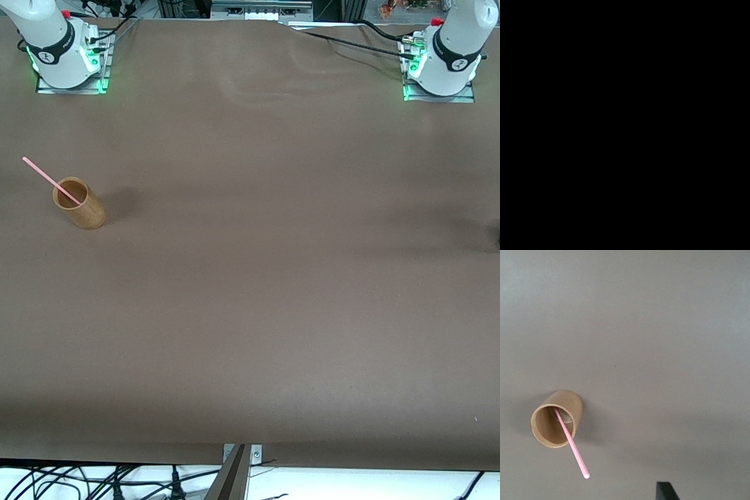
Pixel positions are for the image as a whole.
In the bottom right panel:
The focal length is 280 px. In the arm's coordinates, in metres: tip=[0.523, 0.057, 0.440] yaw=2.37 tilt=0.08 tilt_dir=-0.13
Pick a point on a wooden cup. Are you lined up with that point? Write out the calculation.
Wooden cup: pixel (554, 420)
Where the gripper would land: (600, 380)
Error right in the image ≈ -0.095 m
Error up in the image ≈ -0.077 m
Image right, in the arm's axes = (cos(yaw), sin(yaw)) = (cos(2.37), sin(2.37)) = (-0.717, 0.697)
Image up, in the arm's axes = (-sin(yaw), cos(yaw)) = (-0.697, -0.717)
Move = error right × image right + error up × image up = -0.095 × (-0.717, 0.697) + (-0.077) × (-0.697, -0.717) = (0.122, -0.011) m
New position = tip + move = (0.523, 0.057) + (0.122, -0.011) = (0.645, 0.046) m
Distance to move = √(0.122² + (-0.011)²) = 0.122 m
Lined up (within 0.02 m)? 0.122 ≥ 0.02, so no
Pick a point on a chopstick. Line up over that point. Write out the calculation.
Chopstick: pixel (573, 446)
Where the gripper would land: (600, 380)
Error right in the image ≈ -0.041 m
Error up in the image ≈ -0.090 m
Image right, in the arm's axes = (cos(yaw), sin(yaw)) = (cos(2.37), sin(2.37)) = (-0.717, 0.697)
Image up, in the arm's axes = (-sin(yaw), cos(yaw)) = (-0.697, -0.717)
Move = error right × image right + error up × image up = -0.041 × (-0.717, 0.697) + (-0.090) × (-0.697, -0.717) = (0.092, 0.036) m
New position = tip + move = (0.523, 0.057) + (0.092, 0.036) = (0.615, 0.093) m
Distance to move = √(0.092² + 0.036²) = 0.099 m
Already lined up (within 0.02 m)? 0.099 ≥ 0.02, so no
